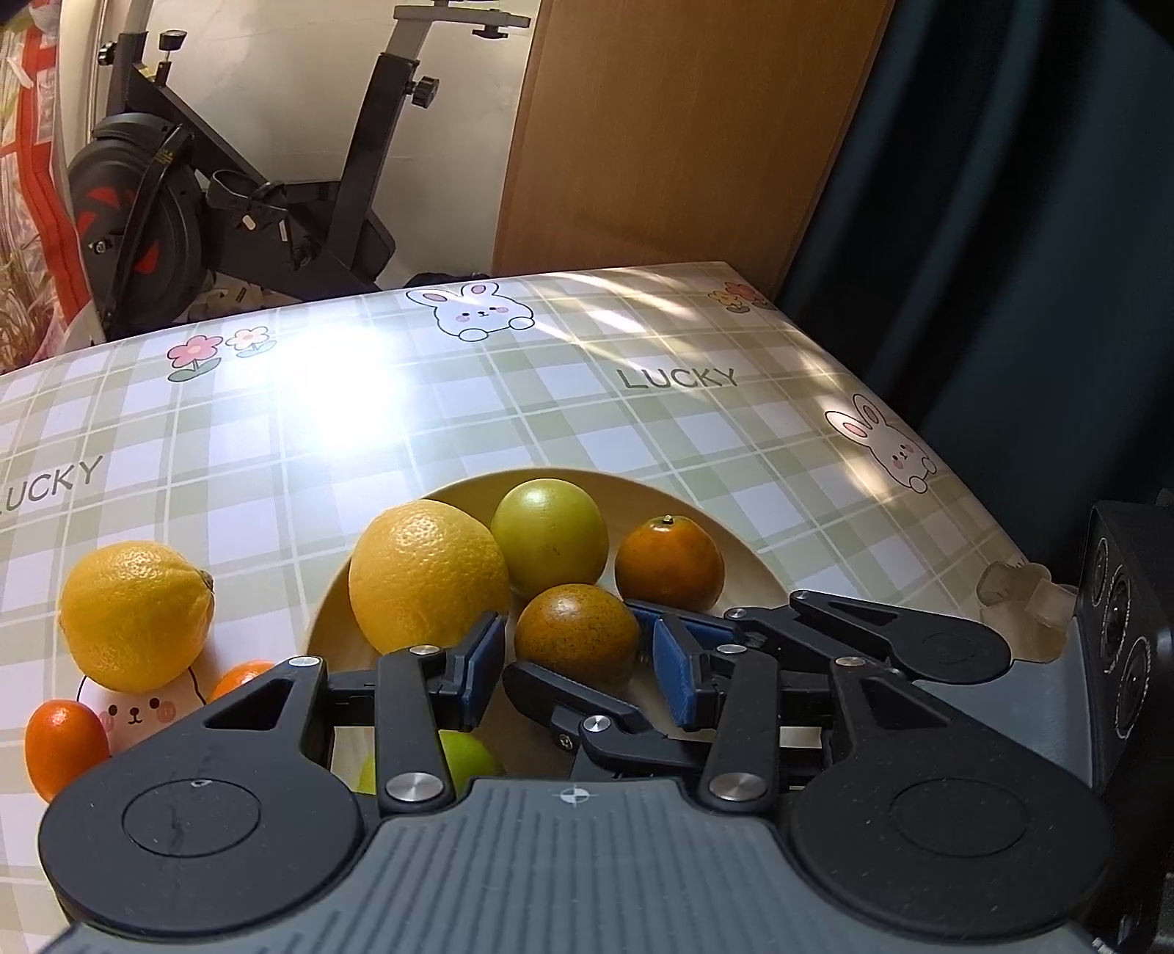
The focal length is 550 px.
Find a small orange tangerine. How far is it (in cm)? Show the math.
Location: (668, 561)
Edges: (618, 550), (725, 571)
Span in the image = sqrt((725 - 618)^2 + (571 - 550)^2) = 109 px
Physical span: about 4.2 cm
Distance from the camera = focal length * physical span / span in the image = 550 * 4.2 / 109 = 21.2 cm
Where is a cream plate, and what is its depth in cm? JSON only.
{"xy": [746, 576], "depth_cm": 22.4}
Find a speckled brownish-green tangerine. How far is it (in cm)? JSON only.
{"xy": [577, 635], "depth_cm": 15.8}
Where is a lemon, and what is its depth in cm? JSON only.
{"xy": [136, 616], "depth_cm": 13.3}
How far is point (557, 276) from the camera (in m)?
0.432
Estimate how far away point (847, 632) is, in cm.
16.1
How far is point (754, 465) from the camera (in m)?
0.306
